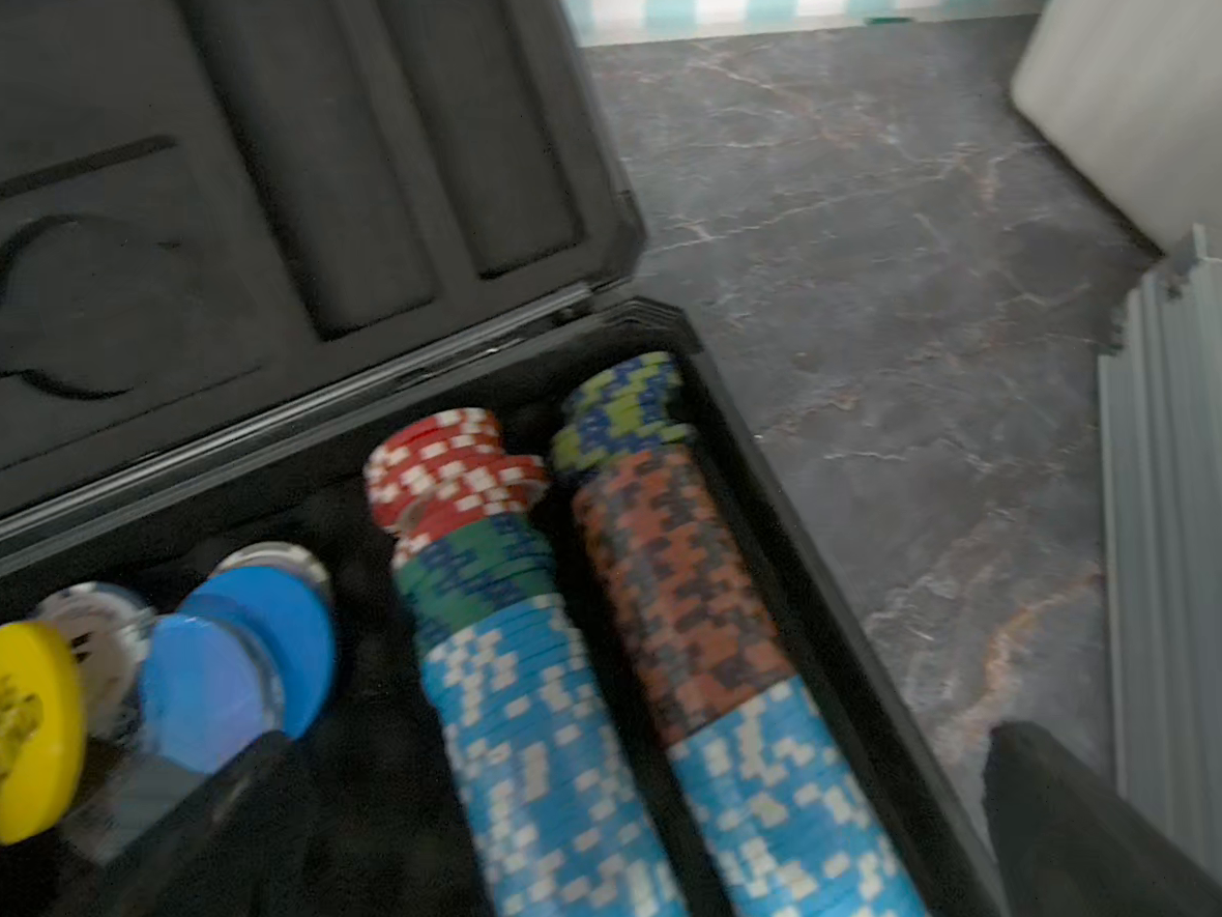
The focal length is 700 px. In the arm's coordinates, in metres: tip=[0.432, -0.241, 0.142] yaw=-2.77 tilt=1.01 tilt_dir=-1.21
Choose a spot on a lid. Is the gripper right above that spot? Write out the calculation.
Lid: at (113, 166)
Going straight down, the gripper lands at: (639, 794)
Gap right in the image: about -0.151 m
Gap up in the image: about 0.147 m
Image right, in the arm's axes = (cos(yaw), sin(yaw)) = (cos(-2.77), sin(-2.77)) = (-0.932, -0.363)
Image up, in the arm's axes = (-sin(yaw), cos(yaw)) = (0.363, -0.932)
Move = gap right * image right + gap up * image up = -0.151 * (-0.932, -0.363) + 0.147 * (0.363, -0.932) = (0.194, -0.082) m
Target = tip + move = (0.432, -0.241) + (0.194, -0.082) = (0.626, -0.323) m
Length of the move = sqrt(0.194^2 + (-0.082)^2) = 0.211 m
Lined up (within 0.02 m)? 0.211 >= 0.02, so no
